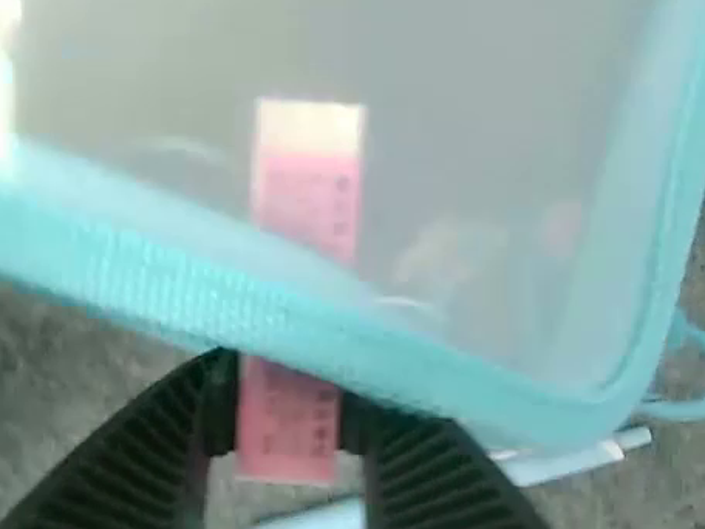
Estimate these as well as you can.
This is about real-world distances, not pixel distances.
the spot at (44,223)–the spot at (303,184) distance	36 mm
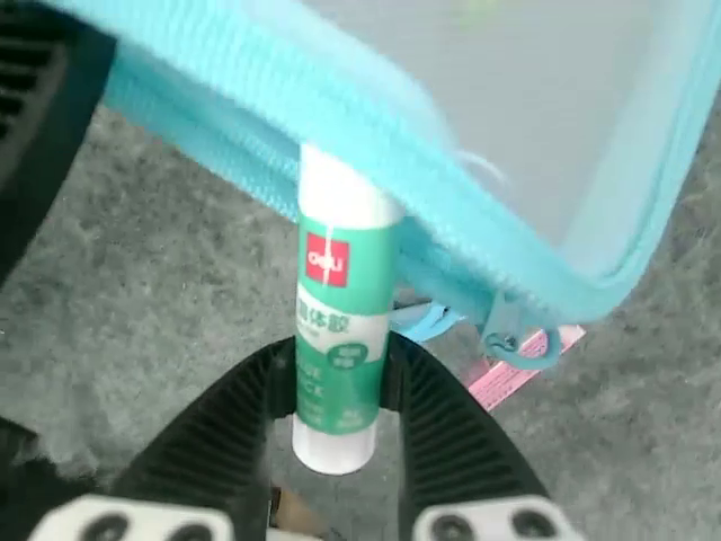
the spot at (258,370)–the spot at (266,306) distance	121 mm
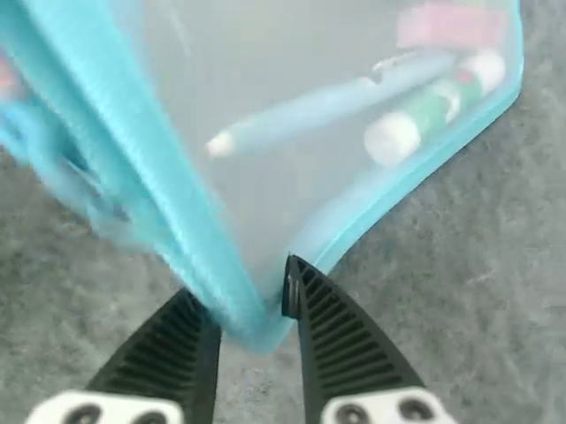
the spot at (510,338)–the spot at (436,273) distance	53 mm
